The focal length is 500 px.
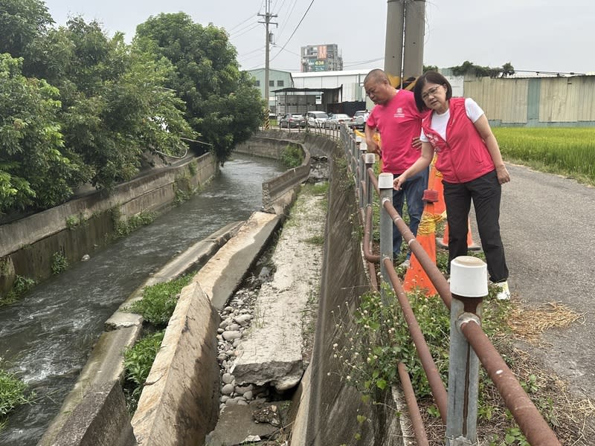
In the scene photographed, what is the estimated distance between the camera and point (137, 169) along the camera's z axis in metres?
16.2

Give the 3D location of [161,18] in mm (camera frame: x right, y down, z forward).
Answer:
(-7066, -10628, 25969)

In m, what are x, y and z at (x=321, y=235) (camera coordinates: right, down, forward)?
(0.54, 0.28, 11.21)

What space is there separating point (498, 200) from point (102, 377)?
16.0 feet

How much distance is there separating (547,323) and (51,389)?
5654 millimetres

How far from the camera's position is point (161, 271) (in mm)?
9664

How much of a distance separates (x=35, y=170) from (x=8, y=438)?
5.81 m

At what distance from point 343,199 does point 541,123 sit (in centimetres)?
2529

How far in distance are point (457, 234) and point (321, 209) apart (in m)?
10.1

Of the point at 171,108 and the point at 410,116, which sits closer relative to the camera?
the point at 410,116

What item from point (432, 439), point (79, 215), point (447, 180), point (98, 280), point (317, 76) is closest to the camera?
point (432, 439)

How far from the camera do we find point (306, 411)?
4438 millimetres

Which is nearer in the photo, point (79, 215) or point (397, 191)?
point (397, 191)

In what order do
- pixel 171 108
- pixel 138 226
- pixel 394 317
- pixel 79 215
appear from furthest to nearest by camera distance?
pixel 171 108, pixel 138 226, pixel 79 215, pixel 394 317

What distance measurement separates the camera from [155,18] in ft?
85.2

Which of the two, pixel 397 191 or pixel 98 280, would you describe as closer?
pixel 397 191

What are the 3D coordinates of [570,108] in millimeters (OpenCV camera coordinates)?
(15762, -6626, 28766)

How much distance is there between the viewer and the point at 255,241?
1083 cm

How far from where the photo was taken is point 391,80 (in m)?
5.98

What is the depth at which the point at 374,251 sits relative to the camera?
5418mm

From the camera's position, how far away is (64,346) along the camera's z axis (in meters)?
7.28

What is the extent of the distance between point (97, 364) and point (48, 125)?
5674 millimetres

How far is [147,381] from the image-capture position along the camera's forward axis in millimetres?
4957
